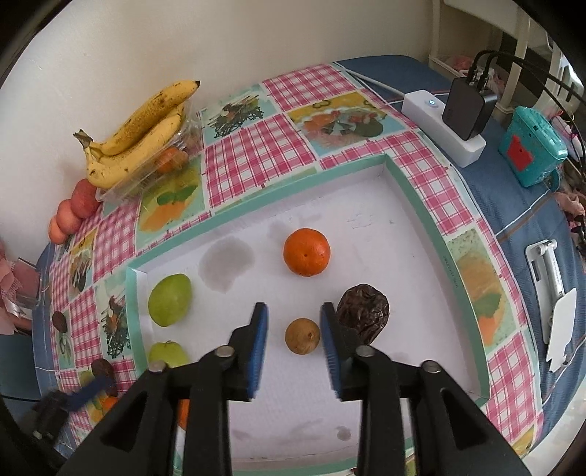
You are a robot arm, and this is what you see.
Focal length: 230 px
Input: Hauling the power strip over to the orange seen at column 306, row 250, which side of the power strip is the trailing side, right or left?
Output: right
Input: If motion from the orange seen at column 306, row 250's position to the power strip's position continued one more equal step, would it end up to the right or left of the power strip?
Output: right
